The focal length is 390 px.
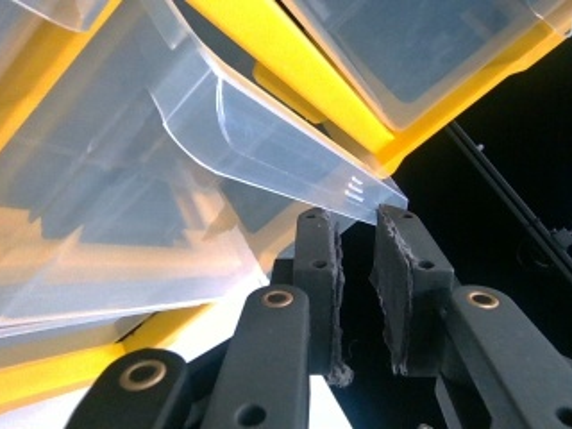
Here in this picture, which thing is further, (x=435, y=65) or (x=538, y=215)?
(x=538, y=215)

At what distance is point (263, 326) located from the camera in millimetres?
64

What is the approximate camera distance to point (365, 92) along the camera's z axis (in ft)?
0.431

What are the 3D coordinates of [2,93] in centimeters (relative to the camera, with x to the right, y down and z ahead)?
(-5.3, -2.3, 7.8)

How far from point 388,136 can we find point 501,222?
1083mm

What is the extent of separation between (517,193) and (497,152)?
0.451 ft

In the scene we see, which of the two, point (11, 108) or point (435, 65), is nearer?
point (11, 108)

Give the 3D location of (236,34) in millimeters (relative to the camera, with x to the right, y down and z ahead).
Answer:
(-10, -38, 84)

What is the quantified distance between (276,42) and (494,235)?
1167mm

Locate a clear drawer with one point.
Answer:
(238, 134)

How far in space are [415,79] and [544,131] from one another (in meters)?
1.188

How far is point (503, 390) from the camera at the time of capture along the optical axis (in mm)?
48

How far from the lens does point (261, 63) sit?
0.317 ft

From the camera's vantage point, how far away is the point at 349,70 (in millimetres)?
118

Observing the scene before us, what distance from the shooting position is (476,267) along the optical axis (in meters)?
1.095

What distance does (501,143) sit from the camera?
3.665 ft

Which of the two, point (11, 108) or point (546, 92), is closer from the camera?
point (11, 108)

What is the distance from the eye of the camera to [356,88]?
0.418ft
